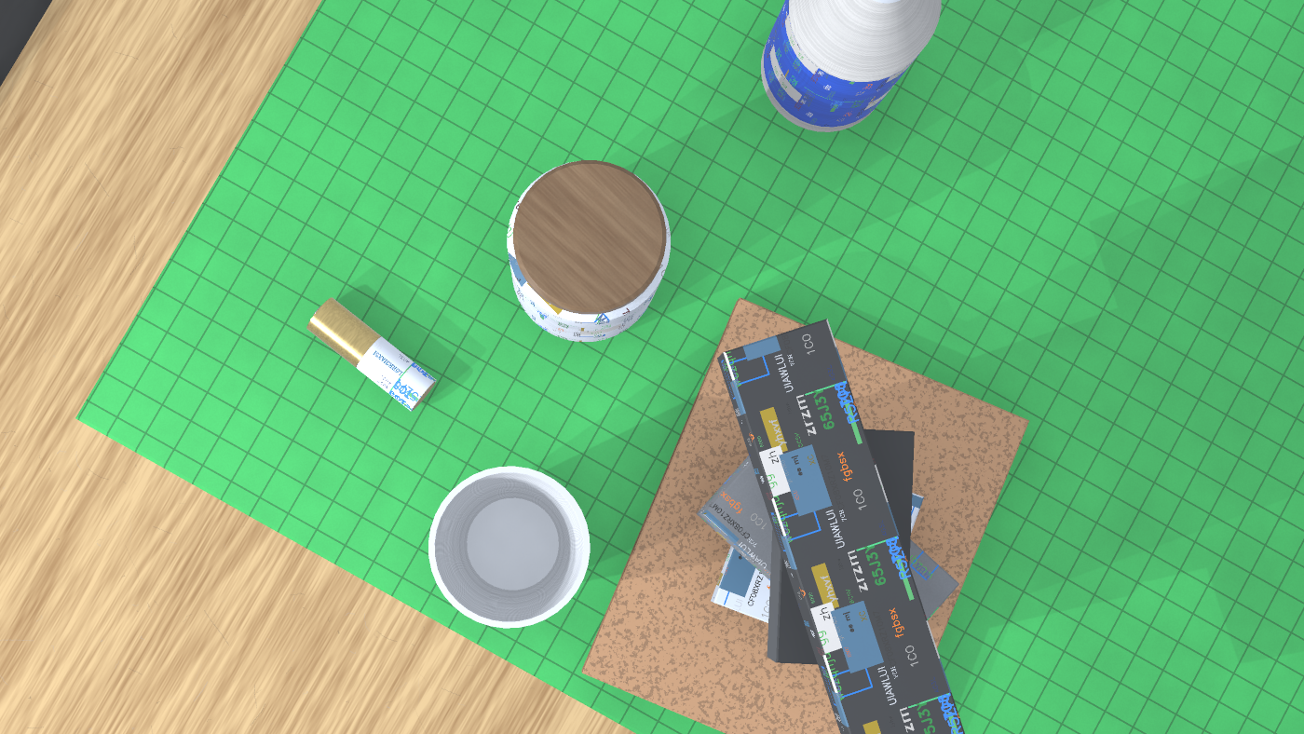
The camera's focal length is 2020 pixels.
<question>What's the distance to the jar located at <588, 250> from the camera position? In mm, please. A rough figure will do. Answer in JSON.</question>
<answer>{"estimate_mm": 936}</answer>
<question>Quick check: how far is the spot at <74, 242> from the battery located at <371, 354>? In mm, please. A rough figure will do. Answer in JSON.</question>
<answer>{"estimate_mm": 734}</answer>
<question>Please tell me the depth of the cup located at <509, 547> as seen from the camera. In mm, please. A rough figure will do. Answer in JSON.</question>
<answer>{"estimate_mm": 1055}</answer>
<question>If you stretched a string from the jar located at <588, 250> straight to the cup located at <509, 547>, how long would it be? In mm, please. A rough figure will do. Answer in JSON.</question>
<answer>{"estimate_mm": 196}</answer>
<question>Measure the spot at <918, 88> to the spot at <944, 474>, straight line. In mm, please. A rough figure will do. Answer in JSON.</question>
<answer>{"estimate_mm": 209}</answer>
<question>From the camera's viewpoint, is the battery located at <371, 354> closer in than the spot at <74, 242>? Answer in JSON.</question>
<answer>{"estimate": true}</answer>
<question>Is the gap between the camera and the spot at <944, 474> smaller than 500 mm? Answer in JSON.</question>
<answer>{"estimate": false}</answer>
